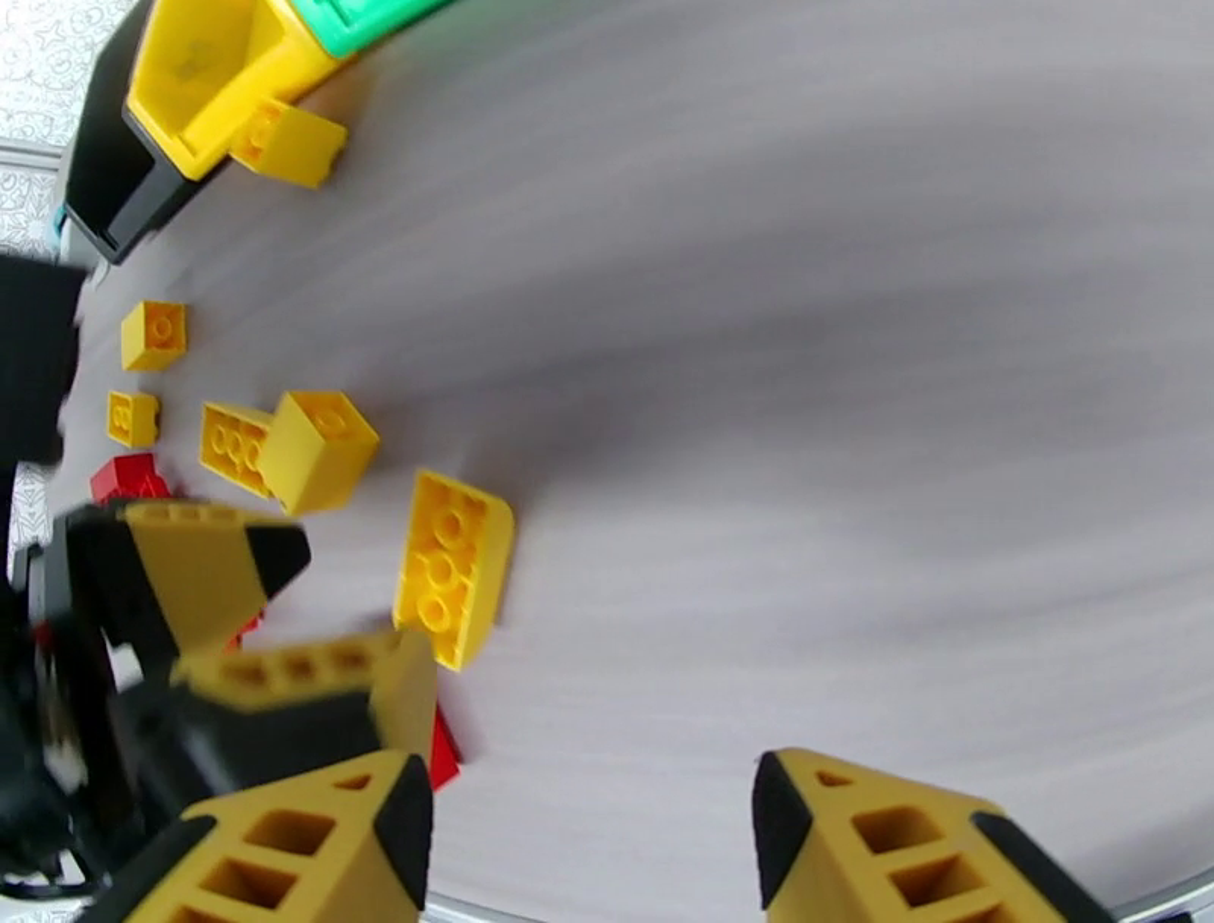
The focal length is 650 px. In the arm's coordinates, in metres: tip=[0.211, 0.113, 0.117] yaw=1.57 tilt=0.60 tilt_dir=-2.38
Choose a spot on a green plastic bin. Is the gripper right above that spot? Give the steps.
Green plastic bin: pixel (343, 26)
Going straight down, the gripper lands at: (767, 607)
Error right in the image ≈ -0.148 m
Error up in the image ≈ 0.225 m
Image right, in the arm's axes = (cos(yaw), sin(yaw)) = (cos(1.57), sin(1.57)) = (0.001, 1.000)
Image up, in the arm's axes = (-sin(yaw), cos(yaw)) = (-1.000, 0.001)
Move = error right · image right + error up · image up = -0.148 · (0.001, 1.000) + 0.225 · (-1.000, 0.001) = (-0.225, -0.148) m
Goal = tip + move = (0.211, 0.113) + (-0.225, -0.148) = (-0.014, -0.035) m
Length of the move = √((-0.225)² + (-0.148)²) = 0.269 m
Lined up (within 0.02 m)? 0.269 ≥ 0.02, so no
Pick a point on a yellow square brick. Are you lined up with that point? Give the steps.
Yellow square brick: pixel (317, 450)
Going straight down, the gripper lands at: (767, 607)
Error right in the image ≈ -0.153 m
Error up in the image ≈ 0.049 m
Image right, in the arm's axes = (cos(yaw), sin(yaw)) = (cos(1.57), sin(1.57)) = (0.001, 1.000)
Image up, in the arm's axes = (-sin(yaw), cos(yaw)) = (-1.000, 0.001)
Move = error right · image right + error up · image up = -0.153 · (0.001, 1.000) + 0.049 · (-1.000, 0.001) = (-0.049, -0.153) m
Goal = tip + move = (0.211, 0.113) + (-0.049, -0.153) = (0.162, -0.040) m
Length of the move = √((-0.049)² + (-0.153)²) = 0.161 m
Lined up (within 0.02 m)? 0.161 ≥ 0.02, so no
